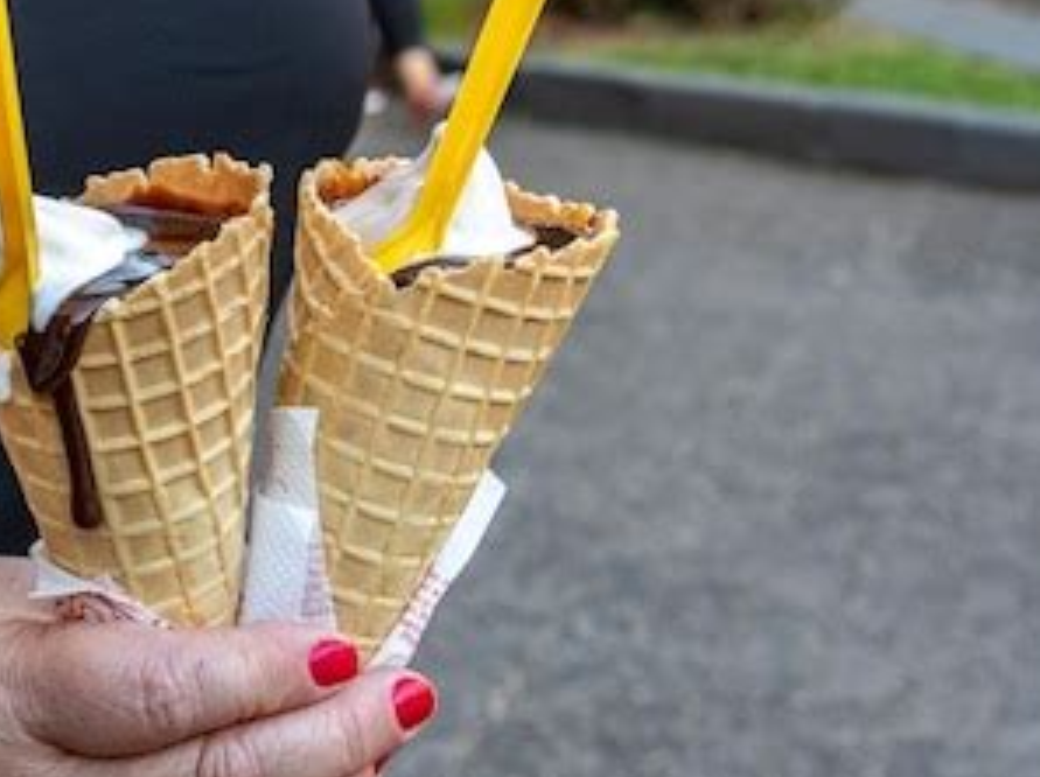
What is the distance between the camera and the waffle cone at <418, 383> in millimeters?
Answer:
850 mm.
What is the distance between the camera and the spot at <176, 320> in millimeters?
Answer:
841 mm.
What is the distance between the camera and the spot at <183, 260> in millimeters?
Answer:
840 mm.
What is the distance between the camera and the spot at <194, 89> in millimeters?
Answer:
918 mm.
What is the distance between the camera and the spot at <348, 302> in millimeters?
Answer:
849 mm.
